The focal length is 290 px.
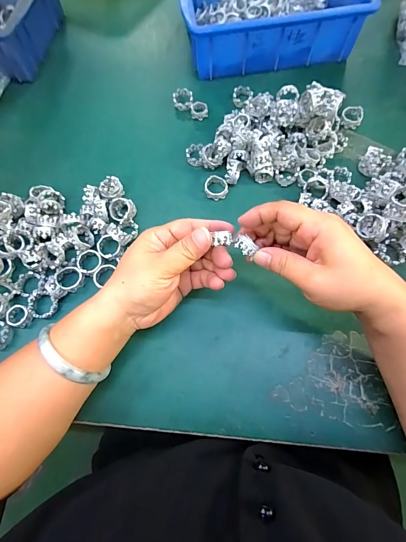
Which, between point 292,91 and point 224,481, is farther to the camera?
point 292,91

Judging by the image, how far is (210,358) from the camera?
29.5 cm

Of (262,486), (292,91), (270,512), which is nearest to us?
(270,512)

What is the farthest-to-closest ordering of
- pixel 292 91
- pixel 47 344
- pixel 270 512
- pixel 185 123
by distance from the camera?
pixel 185 123 → pixel 292 91 → pixel 47 344 → pixel 270 512

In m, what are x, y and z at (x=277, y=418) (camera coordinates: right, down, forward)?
(0.069, 0.137, 0.273)

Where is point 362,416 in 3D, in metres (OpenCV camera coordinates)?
(0.148, 0.134, 0.273)

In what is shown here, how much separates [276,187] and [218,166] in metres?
0.076

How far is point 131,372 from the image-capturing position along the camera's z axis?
0.289m

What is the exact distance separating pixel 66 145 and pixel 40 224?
13.5 centimetres

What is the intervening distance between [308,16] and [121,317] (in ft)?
1.379

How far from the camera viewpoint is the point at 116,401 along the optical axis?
0.281 meters

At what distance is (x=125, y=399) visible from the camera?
280 millimetres

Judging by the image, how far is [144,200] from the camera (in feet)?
1.167

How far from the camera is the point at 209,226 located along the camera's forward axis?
0.262 meters

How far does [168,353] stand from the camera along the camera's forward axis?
29.4cm

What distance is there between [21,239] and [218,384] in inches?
10.29

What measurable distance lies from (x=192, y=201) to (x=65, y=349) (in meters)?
0.214

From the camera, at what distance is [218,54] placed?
39.1 centimetres

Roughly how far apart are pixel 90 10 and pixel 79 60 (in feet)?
0.388

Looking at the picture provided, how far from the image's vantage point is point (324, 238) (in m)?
0.216

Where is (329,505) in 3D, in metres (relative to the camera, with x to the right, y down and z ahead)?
(0.082, 0.152, 0.191)

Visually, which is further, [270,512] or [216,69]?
[216,69]

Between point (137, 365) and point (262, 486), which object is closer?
point (262, 486)
